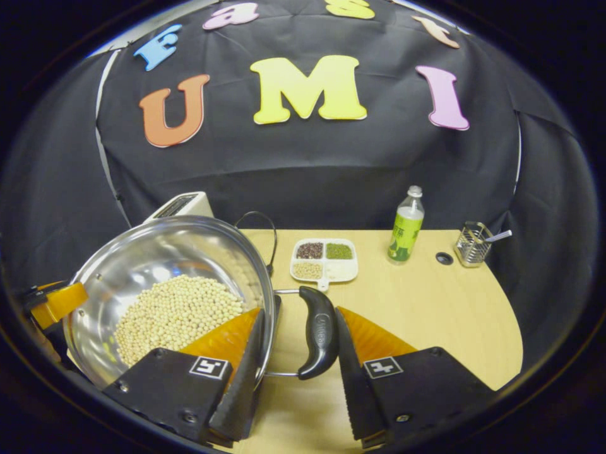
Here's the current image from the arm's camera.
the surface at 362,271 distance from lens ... 46 centimeters
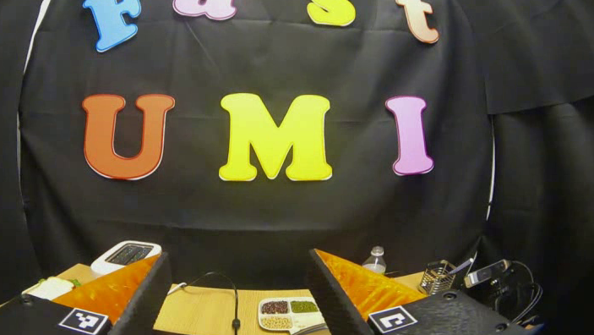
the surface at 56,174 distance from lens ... 59 centimeters
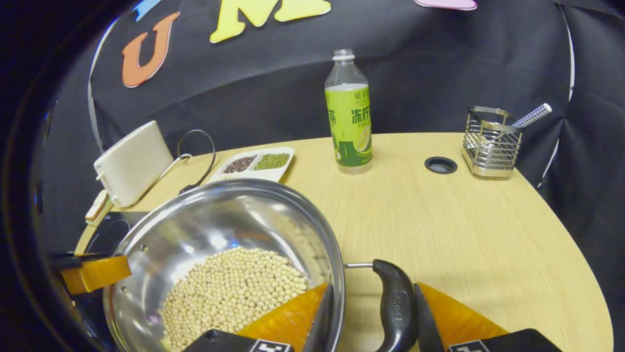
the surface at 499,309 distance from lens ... 11 centimeters
